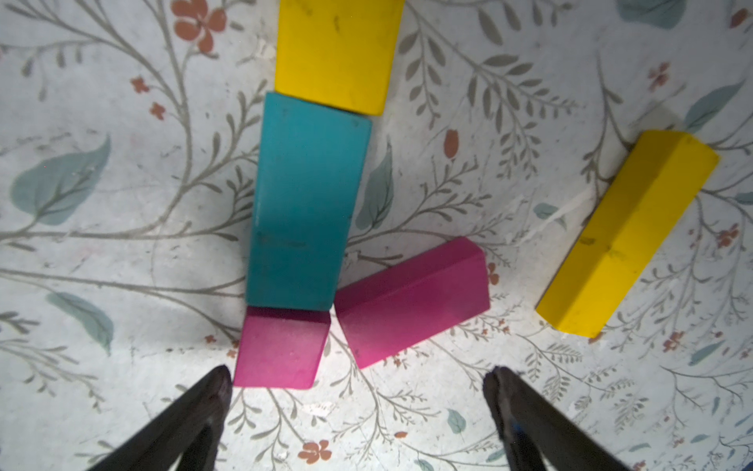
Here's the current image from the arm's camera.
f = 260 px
I need the approach-axis distance from the fingertips to the short magenta block at (395, 308). Use a full sentence. Counting only the direction the gripper points, the short magenta block at (395, 308) is ahead of the jaw tips by 1.4 cm.
Follow the gripper's pointing line: does it get within 1.1 cm of the short magenta block at (395, 308)? Nope.
What horizontal-and-vertical displacement aligns the gripper with the yellow block at (670, 164)? Use a full sentence. The lateral and vertical move bringing the gripper in line with the yellow block at (670, 164) is 12.1 cm to the right and 6.3 cm up.
What's the sideways correction so the jaws line up with the teal block at (315, 138)? Use a full sentence. The lateral shift required before the jaws line up with the teal block at (315, 138) is 1.4 cm to the left.
